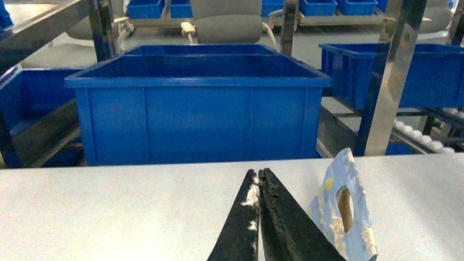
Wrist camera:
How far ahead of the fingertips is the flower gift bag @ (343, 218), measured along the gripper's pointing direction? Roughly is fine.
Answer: 13 centimeters
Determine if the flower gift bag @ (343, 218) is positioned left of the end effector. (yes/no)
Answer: no
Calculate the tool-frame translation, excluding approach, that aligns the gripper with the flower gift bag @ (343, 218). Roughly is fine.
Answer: right 9 centimeters, then down 17 centimeters
